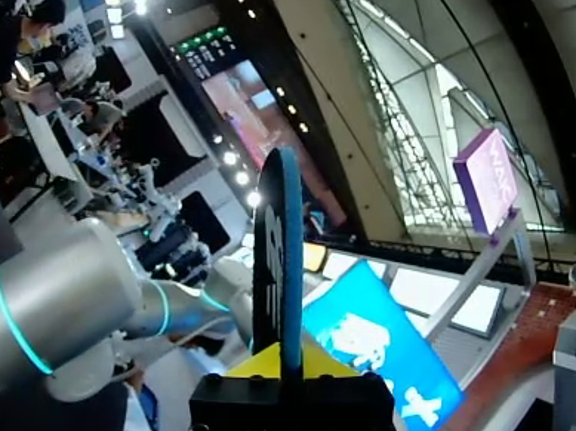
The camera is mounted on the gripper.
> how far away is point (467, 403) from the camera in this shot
Around 1.73 metres.
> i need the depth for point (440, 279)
About 3.22 metres.
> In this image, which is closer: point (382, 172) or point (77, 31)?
The closer one is point (77, 31).
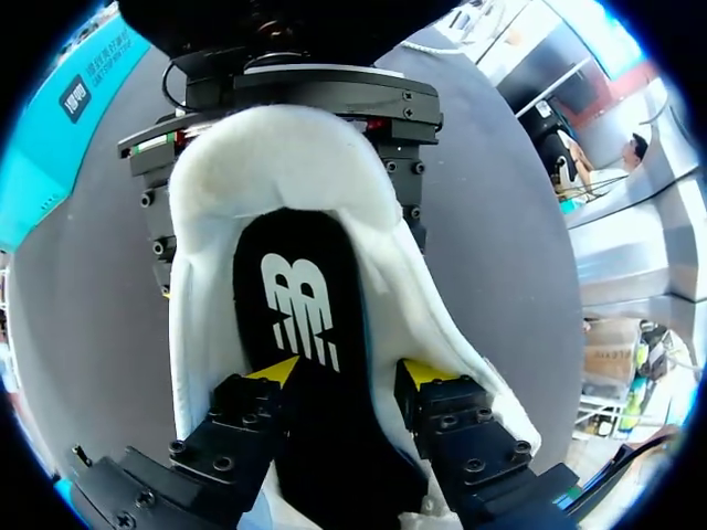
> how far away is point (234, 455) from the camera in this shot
Around 0.04 metres.
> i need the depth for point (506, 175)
About 0.22 metres.
